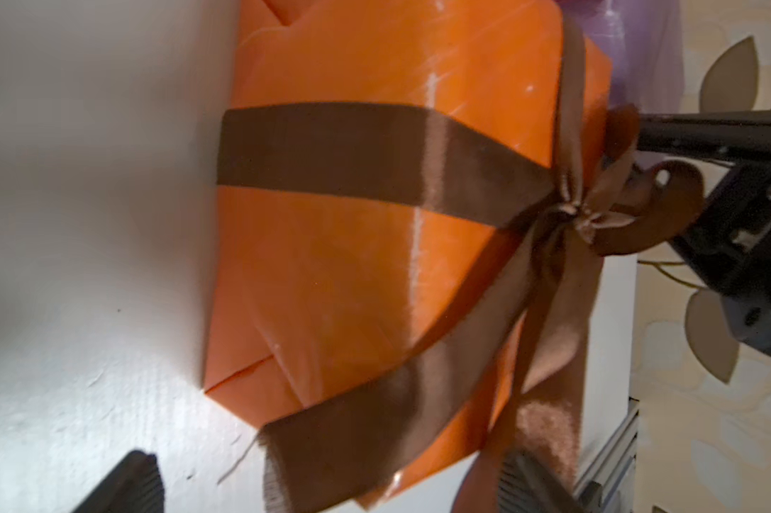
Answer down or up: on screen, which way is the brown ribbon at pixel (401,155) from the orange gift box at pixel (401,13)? Down.
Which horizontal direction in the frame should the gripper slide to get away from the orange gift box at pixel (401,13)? Left.
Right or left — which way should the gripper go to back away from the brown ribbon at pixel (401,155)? Left.
